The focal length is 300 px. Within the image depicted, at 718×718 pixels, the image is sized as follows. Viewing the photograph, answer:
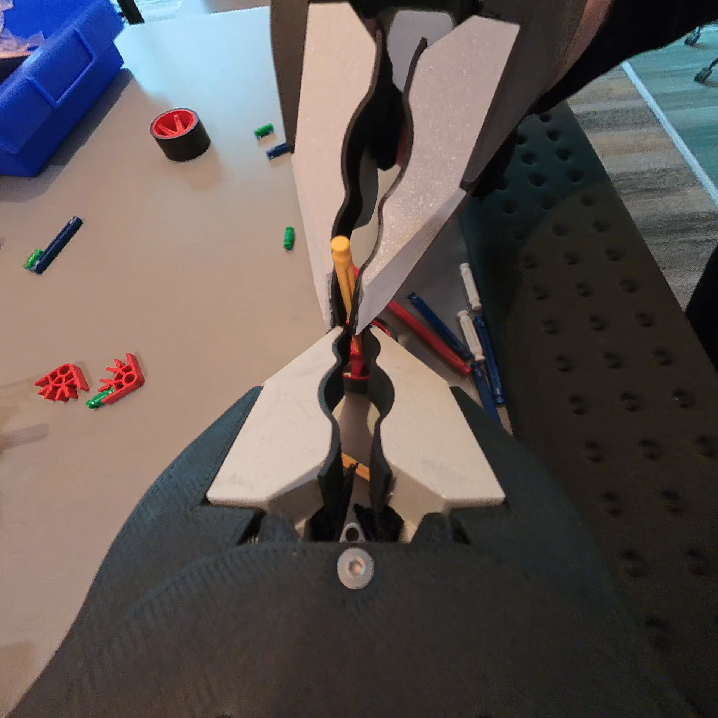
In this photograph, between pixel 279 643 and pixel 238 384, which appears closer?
pixel 279 643

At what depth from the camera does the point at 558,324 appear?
16.2cm

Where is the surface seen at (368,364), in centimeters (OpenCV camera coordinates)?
(0.4, 0.2, 13.0)

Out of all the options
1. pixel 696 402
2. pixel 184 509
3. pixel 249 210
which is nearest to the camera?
pixel 184 509

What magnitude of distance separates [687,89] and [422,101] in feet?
9.408

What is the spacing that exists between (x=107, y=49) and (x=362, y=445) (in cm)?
47.1

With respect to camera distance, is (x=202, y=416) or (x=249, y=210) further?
(x=249, y=210)

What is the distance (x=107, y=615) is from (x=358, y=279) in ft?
0.336

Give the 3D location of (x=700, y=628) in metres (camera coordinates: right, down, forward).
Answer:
(0.126, 0.100, 0.111)

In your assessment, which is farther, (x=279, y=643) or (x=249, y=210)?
(x=249, y=210)

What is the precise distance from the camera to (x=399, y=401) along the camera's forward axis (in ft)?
0.292

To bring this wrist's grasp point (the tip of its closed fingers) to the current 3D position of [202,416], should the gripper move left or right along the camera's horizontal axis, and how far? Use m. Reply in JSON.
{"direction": "left", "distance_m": 0.092}

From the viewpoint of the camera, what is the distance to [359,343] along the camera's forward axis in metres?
0.127

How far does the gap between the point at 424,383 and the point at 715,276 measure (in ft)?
0.714

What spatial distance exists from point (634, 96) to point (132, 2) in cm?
246.3

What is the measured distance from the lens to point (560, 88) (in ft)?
0.521

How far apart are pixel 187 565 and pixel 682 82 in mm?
3028

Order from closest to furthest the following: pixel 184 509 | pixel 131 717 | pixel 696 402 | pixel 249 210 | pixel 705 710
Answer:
1. pixel 131 717
2. pixel 184 509
3. pixel 705 710
4. pixel 696 402
5. pixel 249 210

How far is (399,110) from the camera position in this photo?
4.64 inches

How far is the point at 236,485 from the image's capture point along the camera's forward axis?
0.066m

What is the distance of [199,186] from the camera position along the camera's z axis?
255 mm

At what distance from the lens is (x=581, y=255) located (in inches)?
6.96

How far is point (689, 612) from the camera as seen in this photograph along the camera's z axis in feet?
0.372

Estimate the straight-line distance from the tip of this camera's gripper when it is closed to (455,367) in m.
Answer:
0.064

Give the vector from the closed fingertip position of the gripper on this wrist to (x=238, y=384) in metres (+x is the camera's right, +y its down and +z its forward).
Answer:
(-0.074, 0.031, 0.032)

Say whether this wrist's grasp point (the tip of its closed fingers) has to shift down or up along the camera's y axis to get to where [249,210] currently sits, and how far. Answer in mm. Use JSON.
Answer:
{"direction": "up", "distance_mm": 103}

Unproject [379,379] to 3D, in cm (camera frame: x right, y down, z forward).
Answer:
(0.7, 0.7, 10.1)
